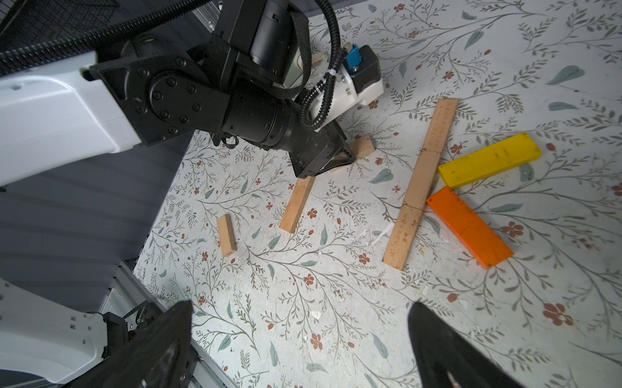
**Question:** Of the two upright gridlines in a rule-of-thirds overlay, which one, right or left, is closer to the yellow block at [515, 151]?
**Answer:** Right.

**Question:** If the picture were flipped upside down, would the yellow block at [515, 151] be above the orange block at [484, 244]?
**Answer:** No.

**Question:** Of the gripper's right or left sides in the wrist camera view, which one has the yellow block at [515, 151]?
**Answer:** Right.

